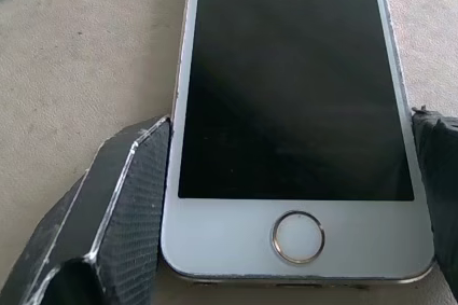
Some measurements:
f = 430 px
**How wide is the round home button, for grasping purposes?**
1.0 centimetres

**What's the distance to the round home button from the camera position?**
8.4 centimetres

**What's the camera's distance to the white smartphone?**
9.1 centimetres

